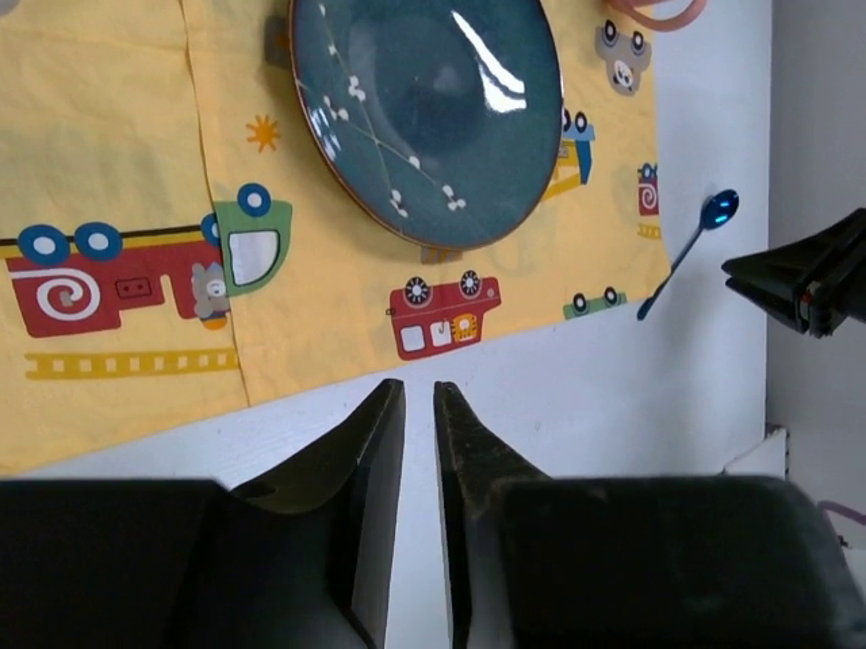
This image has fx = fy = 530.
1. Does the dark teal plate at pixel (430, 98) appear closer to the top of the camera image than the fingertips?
Yes.
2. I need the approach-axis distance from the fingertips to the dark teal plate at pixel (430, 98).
Something like 25.7cm.
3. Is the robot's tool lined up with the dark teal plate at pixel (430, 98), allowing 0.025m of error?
No.
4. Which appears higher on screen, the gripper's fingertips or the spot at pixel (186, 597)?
In the photo, the gripper's fingertips appear higher than the spot at pixel (186, 597).
